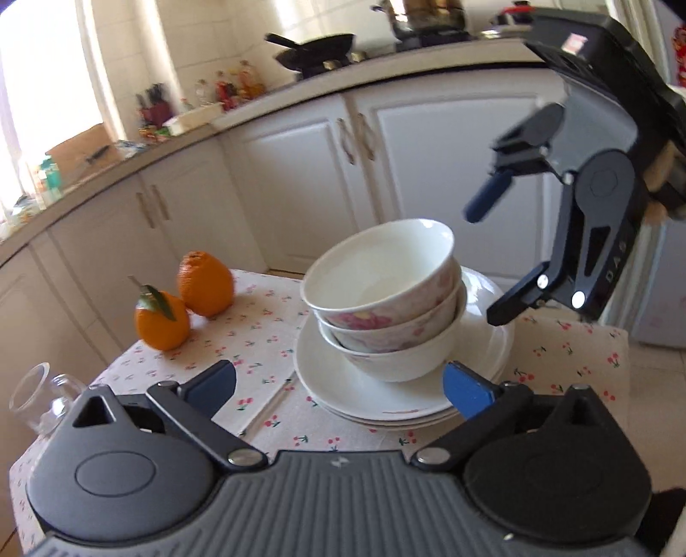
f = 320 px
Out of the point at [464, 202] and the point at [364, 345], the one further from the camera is the point at [464, 202].
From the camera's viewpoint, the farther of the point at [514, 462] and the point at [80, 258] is the point at [80, 258].
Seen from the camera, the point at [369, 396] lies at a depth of 235 mm.
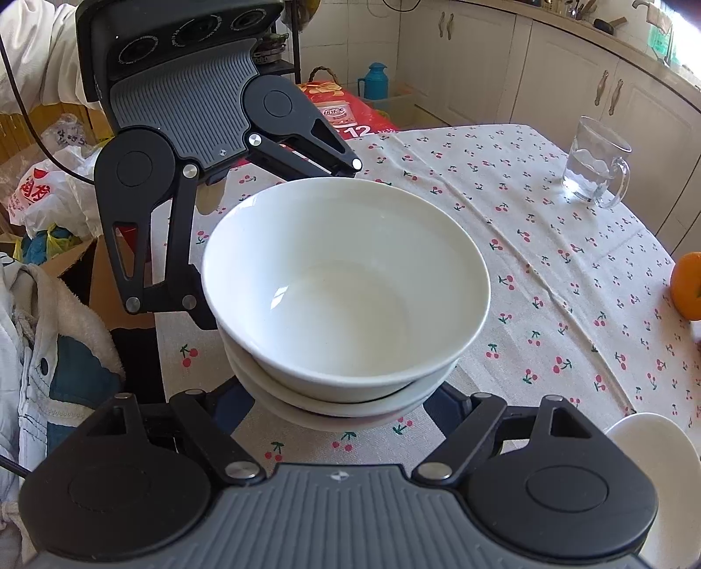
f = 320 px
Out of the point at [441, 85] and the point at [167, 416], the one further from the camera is the point at [441, 85].
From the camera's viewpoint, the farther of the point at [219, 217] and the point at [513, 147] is the point at [513, 147].
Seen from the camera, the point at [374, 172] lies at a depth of 322 mm.
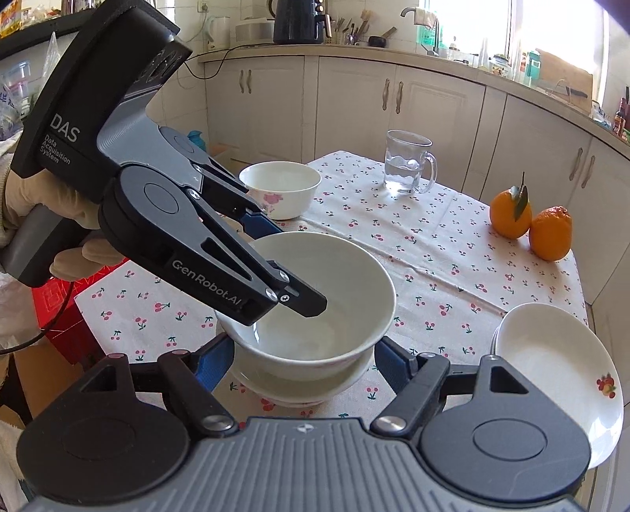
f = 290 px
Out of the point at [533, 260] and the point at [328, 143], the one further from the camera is the point at [328, 143].
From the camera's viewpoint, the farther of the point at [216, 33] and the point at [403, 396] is the point at [216, 33].
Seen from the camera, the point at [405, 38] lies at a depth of 1156 mm.
